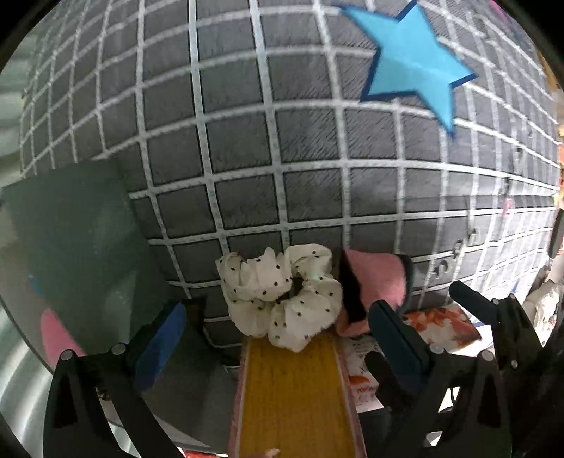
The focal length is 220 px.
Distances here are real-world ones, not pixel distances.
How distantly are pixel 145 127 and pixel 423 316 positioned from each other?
0.30m

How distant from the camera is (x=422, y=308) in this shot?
18.9cm

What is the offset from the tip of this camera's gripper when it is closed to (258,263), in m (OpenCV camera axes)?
(-0.012, -0.020, 0.007)

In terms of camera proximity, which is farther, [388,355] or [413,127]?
[413,127]

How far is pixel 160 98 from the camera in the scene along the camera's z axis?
11.2cm

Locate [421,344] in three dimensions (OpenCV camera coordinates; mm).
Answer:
(58, 42, 65)

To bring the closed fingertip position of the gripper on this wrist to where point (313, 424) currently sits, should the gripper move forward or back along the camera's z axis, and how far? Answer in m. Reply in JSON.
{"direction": "back", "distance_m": 0.033}

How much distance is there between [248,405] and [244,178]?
154 mm

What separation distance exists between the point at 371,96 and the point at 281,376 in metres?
0.21

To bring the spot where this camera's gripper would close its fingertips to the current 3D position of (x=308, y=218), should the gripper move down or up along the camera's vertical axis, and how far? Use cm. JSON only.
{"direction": "up", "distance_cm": 5.0}

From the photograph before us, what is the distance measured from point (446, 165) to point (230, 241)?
0.601ft

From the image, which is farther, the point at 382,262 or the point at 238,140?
the point at 382,262

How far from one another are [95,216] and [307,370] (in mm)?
177

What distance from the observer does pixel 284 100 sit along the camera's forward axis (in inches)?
4.57

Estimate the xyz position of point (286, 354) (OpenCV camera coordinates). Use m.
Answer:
(0.008, 0.091, 0.156)

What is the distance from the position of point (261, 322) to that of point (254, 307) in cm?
1.3

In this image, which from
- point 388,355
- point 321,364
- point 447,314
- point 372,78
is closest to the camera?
point 388,355

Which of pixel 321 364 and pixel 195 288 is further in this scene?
pixel 195 288

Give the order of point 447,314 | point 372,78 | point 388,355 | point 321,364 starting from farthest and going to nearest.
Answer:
point 447,314, point 321,364, point 372,78, point 388,355

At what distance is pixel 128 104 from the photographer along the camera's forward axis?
111mm

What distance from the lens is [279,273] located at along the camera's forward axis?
5.42 inches

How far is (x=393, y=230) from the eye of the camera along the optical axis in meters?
0.15

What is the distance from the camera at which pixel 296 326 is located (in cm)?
12.9

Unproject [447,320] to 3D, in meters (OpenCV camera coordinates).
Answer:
(0.182, 0.086, 0.167)

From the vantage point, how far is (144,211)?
0.15m

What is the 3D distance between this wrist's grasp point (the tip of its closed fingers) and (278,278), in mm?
12

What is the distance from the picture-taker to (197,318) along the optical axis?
0.19 m
